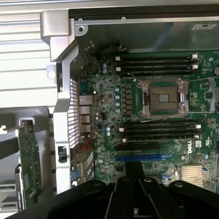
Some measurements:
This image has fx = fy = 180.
Q1. How much distance separates the camera from the gpu at pixel (29, 165)?
A1. 0.323 m

Q2. Next: the spot at (41, 146) or the spot at (67, 195), which is closer to the camera?
A2. the spot at (67, 195)

Q3. How far off is the empty CPU socket at pixel (164, 97) from whoever took this picture?
A3. 0.349 m

Q4. How far does the camera sit from the spot at (143, 145)?
A4. 0.352 m

Q5. Quick check: how far is the empty CPU socket at pixel (164, 97) from the gpu at pixel (29, 165)?
A5. 0.281 m

Q6. If I'm looking through this camera, how far away is the spot at (160, 176)?
A6. 0.346 m

Q7. The spot at (143, 145) from the spot at (122, 143), distance?
A7. 0.042 m

Q8. Please tell me the depth of the spot at (122, 143) as seen from the camera.
A8. 0.354 m

